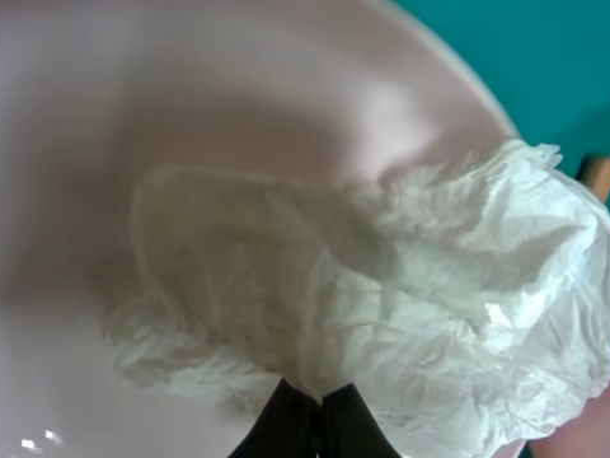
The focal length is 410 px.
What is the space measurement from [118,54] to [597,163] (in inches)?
4.84

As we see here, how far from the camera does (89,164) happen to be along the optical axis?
91 millimetres

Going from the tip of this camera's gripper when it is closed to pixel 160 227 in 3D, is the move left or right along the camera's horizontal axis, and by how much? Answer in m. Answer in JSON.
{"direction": "left", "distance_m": 0.035}

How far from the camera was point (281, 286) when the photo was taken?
9.7cm

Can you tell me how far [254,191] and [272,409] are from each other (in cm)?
4.8

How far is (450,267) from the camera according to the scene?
0.333 feet

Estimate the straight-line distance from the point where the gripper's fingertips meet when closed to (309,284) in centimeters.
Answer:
2.1

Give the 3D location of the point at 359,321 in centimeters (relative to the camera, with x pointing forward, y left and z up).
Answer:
(10.0, -1.3, -2.2)

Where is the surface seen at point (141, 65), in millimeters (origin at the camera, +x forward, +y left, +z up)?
(84, 33, 33)

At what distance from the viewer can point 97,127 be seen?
0.088m

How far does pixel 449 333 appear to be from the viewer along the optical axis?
4.20 inches

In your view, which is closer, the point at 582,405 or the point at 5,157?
the point at 5,157

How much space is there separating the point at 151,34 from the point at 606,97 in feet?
0.371

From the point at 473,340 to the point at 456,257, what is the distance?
2.4 centimetres

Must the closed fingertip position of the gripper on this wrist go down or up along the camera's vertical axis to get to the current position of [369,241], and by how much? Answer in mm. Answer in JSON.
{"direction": "up", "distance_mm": 31}

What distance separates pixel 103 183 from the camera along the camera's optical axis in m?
0.094

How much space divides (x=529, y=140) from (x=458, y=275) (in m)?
0.042

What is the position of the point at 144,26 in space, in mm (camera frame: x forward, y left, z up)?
(81, 31, 39)

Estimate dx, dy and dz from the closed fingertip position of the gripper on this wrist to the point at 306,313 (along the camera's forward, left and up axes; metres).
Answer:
(0.002, 0.001, 0.014)

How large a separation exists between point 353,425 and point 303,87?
0.068 metres

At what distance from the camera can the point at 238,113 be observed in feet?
0.303

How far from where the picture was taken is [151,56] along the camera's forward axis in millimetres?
84

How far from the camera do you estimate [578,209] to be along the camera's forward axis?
10.5cm

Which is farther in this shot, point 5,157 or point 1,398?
point 1,398
